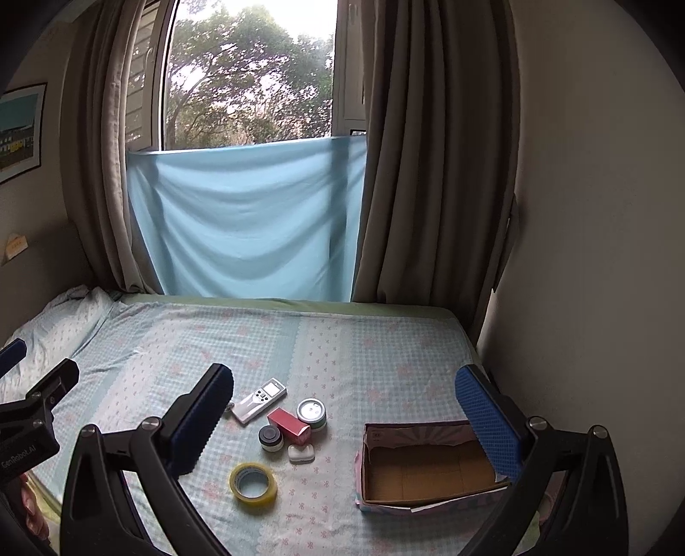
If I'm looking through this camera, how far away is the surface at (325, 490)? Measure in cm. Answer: 43.1 centimeters
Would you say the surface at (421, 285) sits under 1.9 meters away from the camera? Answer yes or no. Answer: yes
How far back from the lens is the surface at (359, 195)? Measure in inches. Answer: 40.6 inches
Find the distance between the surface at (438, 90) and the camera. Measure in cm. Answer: 62.5 centimeters
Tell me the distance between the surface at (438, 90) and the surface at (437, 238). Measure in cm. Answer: 54.3 centimeters
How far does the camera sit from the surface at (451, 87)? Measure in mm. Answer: 617 millimeters
